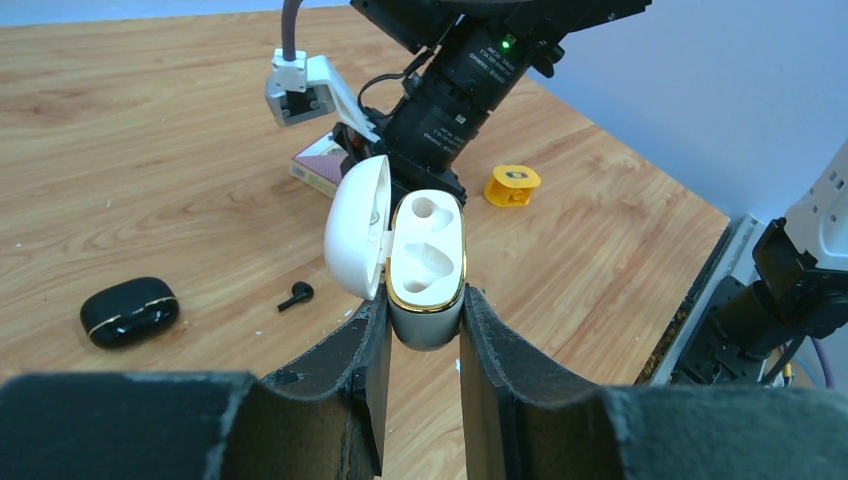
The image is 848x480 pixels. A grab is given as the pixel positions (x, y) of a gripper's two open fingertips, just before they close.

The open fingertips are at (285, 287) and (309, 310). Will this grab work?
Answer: Yes

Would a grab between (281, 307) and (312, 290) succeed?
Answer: No

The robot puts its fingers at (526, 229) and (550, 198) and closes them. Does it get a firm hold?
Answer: No

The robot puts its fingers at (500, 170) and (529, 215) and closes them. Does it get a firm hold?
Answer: Yes

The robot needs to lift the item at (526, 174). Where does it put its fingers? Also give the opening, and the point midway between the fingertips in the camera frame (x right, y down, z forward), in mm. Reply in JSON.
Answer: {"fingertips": [[481, 176], [505, 210]], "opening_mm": 57, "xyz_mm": [72, -60, 509]}

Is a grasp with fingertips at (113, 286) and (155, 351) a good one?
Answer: Yes

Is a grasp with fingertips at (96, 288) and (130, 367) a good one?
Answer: Yes

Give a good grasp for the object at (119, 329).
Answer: [[58, 310], [204, 324]]

